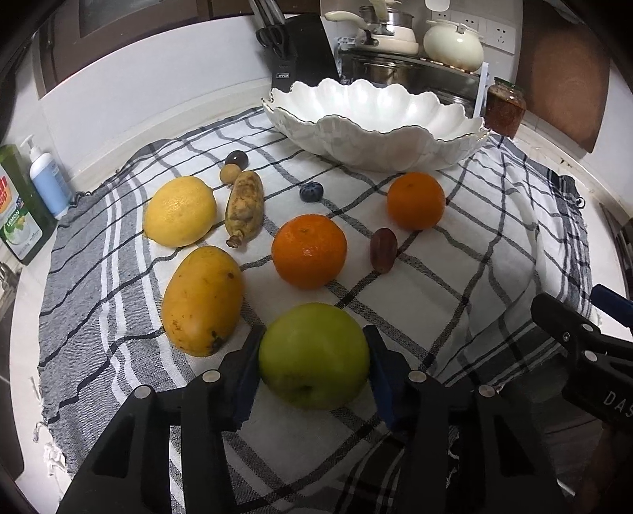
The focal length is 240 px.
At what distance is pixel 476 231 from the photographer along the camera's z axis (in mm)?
181

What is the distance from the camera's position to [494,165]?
0.883 feet

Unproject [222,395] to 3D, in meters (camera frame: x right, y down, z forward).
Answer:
(-0.030, 0.042, 0.068)

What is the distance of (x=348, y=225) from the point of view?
7.39 inches

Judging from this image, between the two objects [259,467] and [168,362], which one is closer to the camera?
[259,467]

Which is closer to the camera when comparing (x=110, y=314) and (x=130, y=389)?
(x=130, y=389)

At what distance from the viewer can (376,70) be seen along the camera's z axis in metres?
0.444

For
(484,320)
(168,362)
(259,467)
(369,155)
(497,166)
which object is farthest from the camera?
(497,166)

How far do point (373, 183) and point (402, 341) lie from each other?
0.158 meters

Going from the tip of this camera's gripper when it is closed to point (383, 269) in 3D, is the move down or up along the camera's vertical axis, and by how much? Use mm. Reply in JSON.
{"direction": "up", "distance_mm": 34}

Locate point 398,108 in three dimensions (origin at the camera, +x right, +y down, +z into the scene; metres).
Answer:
(0.143, -0.268, 0.327)

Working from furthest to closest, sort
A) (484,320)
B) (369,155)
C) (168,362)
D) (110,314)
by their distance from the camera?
(369,155), (484,320), (110,314), (168,362)

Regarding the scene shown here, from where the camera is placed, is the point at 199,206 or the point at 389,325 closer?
the point at 389,325

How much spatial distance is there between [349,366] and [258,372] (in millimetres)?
38

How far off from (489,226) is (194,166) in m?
0.356

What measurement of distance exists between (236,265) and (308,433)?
10.4cm

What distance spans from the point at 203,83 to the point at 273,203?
0.433 metres

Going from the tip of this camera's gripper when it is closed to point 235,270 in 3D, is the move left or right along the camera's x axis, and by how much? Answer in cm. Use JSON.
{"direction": "left", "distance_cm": 4.5}

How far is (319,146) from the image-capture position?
0.709ft

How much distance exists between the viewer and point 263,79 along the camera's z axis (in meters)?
0.460

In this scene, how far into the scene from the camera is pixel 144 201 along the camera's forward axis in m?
0.240

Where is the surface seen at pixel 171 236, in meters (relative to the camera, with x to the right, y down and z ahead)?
(-0.105, -0.024, 0.157)

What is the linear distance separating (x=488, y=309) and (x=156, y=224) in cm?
26.6

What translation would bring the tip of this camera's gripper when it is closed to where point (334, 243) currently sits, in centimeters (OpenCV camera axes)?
(1.2, -4.9, 0.8)

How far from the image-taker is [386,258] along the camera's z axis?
0.501ft

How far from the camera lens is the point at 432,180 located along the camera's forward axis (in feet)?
0.535

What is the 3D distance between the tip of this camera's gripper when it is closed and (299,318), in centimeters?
4.0
